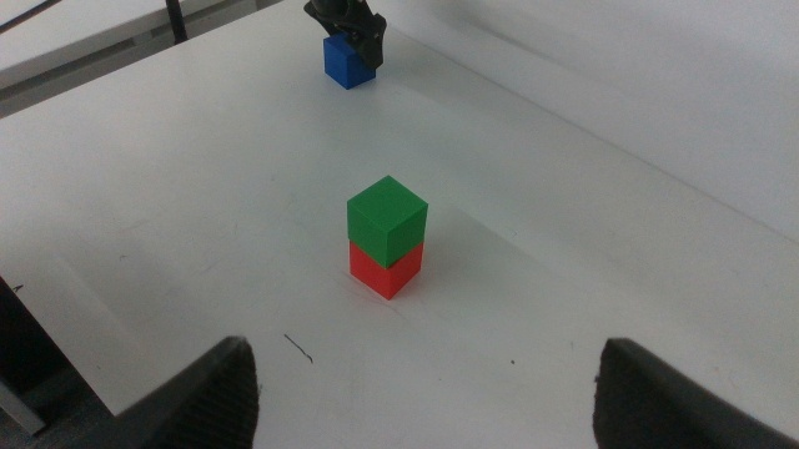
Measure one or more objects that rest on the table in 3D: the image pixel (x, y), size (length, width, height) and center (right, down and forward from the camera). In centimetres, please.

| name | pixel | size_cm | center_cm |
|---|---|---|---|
| red cube | [386, 282] | [6.8, 3.6, 4.3] | [-1.3, 4.7, 53.8] |

